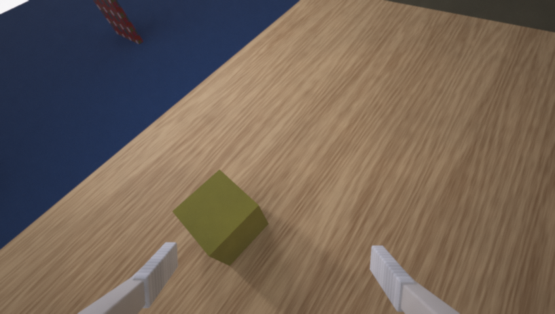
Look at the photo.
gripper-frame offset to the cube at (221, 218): left 0.04 m / up 0.00 m / forward 0.05 m
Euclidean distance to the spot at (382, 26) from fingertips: 0.36 m
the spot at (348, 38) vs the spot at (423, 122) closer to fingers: the spot at (423, 122)
